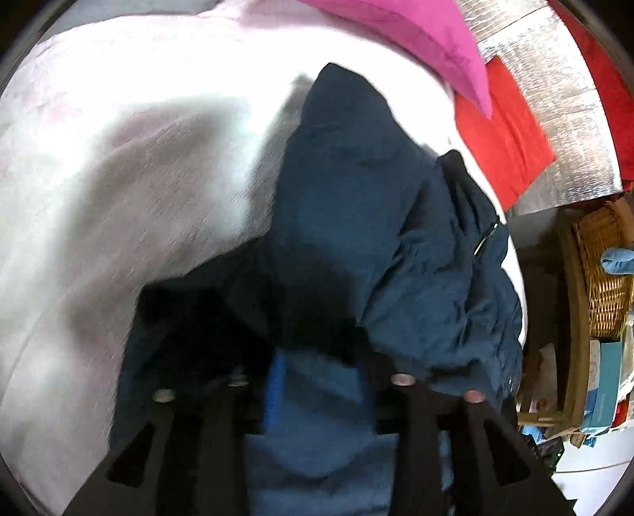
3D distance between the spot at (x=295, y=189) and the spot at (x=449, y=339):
14.2cm
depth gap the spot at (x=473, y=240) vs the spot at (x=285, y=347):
11.8cm
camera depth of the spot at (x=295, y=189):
11.1cm
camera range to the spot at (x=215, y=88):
11.6cm
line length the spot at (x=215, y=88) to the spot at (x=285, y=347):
16.2cm
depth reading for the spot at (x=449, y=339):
15.0cm
